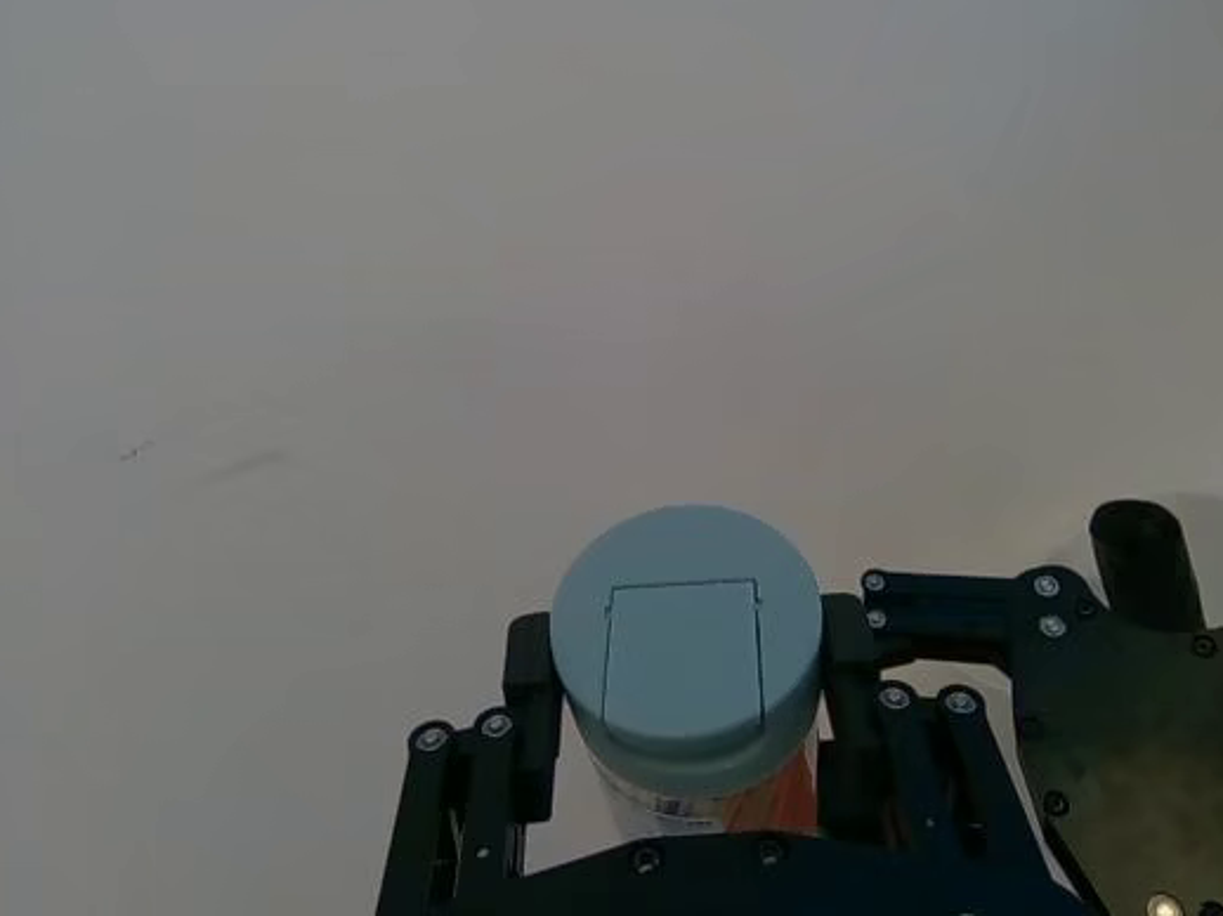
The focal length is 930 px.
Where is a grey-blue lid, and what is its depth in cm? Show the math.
Pixel: (685, 643)
Endpoints: (687, 506), (687, 796)
Apparent span = 796 − 506 = 290 px
Physical span ≈ 5.4 cm
Distance from the camera = focal length × physical span ÷ apparent span = 930 × 5.4 ÷ 290 = 17.3 cm
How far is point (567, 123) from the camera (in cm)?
43.0
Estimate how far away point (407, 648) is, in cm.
40.7
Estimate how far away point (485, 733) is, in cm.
16.5
